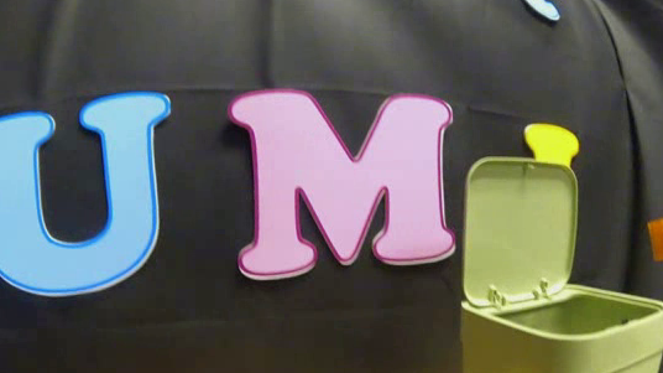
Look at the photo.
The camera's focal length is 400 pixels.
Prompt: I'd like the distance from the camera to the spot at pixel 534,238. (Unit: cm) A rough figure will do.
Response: 48 centimeters

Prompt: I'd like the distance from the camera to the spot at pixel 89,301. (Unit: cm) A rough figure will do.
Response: 47 centimeters

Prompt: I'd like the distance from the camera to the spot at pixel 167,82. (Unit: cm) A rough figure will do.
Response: 52 centimeters

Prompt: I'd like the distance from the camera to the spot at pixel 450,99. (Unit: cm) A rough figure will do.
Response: 68 centimeters

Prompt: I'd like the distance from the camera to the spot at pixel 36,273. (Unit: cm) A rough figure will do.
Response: 43 centimeters

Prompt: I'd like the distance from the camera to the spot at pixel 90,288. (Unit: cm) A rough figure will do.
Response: 46 centimeters

